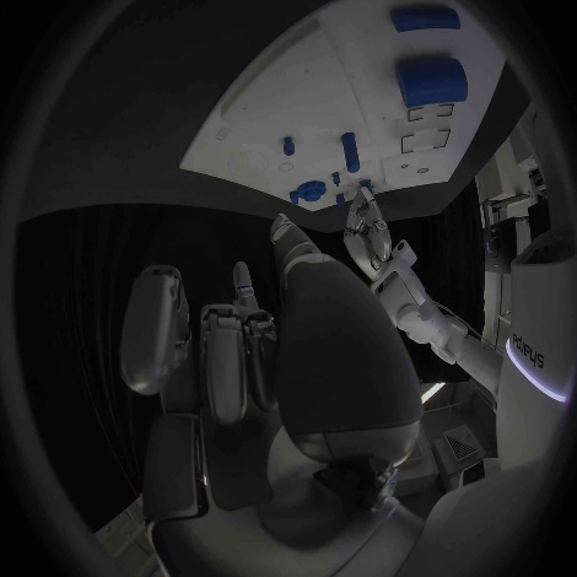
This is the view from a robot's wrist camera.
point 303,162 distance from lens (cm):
23.4
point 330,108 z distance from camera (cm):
12.2
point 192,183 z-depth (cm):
23.6
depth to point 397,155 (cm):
20.4
